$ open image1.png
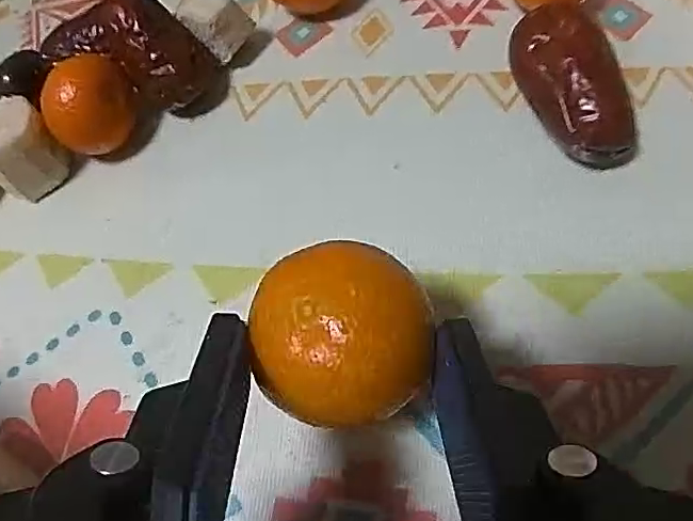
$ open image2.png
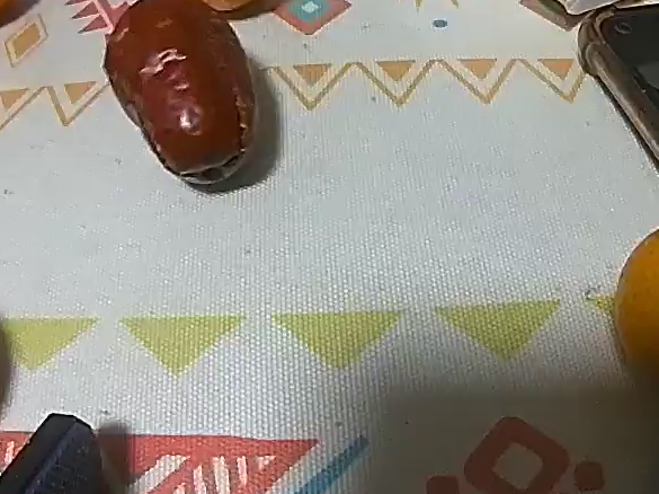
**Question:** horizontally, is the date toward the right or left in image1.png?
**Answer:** Right

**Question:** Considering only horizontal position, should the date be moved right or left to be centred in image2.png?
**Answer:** Right

